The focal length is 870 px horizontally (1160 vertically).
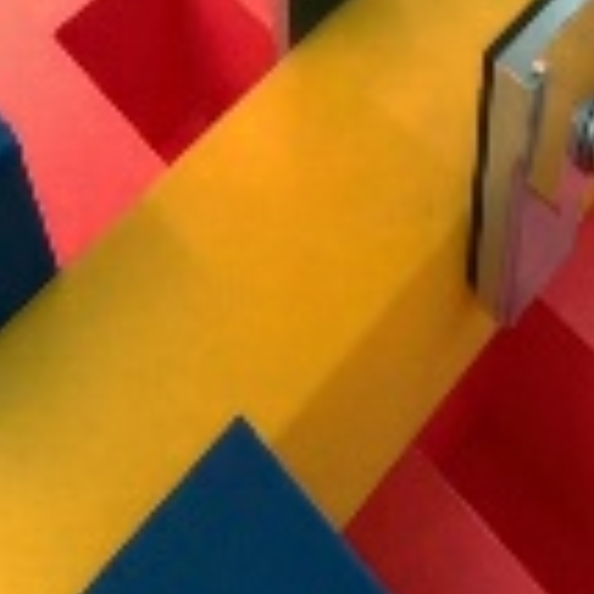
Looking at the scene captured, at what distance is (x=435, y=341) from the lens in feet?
0.428

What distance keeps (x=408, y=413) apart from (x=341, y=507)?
15 mm

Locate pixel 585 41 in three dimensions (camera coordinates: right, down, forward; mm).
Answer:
(36, -24, 107)

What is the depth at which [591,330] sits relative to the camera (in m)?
0.157

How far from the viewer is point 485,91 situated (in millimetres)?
111

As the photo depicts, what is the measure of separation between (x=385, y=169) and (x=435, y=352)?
0.073 feet

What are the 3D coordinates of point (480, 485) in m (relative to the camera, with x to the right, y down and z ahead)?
(0.042, 0.033, 0.195)

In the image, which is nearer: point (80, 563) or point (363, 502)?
point (80, 563)

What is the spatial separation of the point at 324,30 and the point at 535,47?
0.151ft

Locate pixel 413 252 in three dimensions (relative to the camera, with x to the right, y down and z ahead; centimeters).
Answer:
(1.7, -0.5, 12.1)

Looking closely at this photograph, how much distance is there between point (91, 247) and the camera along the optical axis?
0.411 ft

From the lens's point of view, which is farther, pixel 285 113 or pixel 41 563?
pixel 285 113

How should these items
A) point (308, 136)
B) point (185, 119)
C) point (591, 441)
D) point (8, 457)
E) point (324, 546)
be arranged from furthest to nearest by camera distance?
1. point (185, 119)
2. point (591, 441)
3. point (308, 136)
4. point (8, 457)
5. point (324, 546)

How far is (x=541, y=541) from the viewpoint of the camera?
0.188 meters

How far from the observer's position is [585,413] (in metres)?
0.165

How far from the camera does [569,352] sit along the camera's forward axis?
0.161 metres

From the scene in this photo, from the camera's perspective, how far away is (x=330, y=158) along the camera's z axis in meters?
0.130

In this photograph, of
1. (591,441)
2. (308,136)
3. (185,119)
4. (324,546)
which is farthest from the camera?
(185,119)

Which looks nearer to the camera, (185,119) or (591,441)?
(591,441)

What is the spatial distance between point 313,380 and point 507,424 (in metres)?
0.091

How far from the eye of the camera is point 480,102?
113 mm

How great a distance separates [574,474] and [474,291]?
64 mm

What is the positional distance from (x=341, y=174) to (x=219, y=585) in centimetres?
5.7
